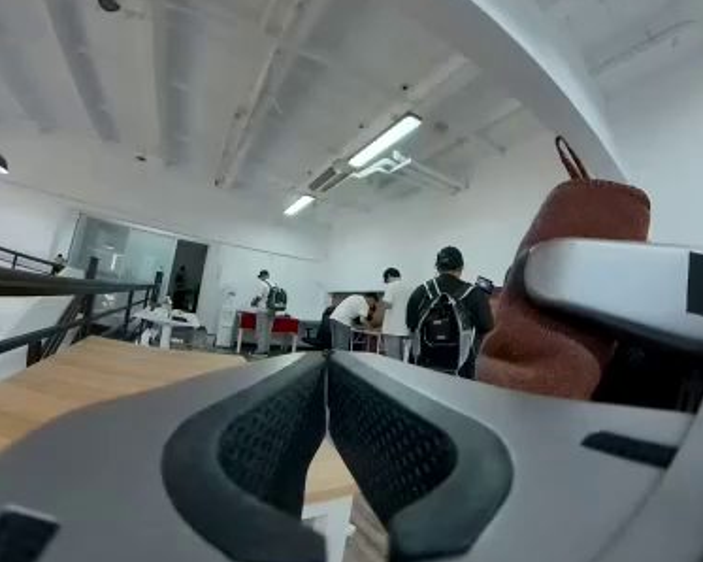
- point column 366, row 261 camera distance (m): 5.70
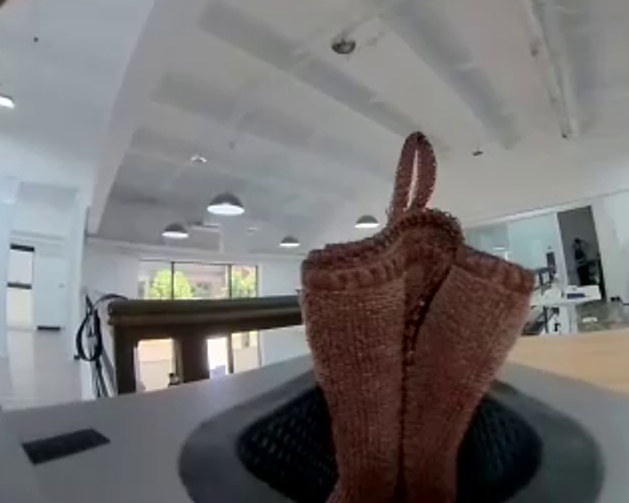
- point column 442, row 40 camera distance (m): 2.67
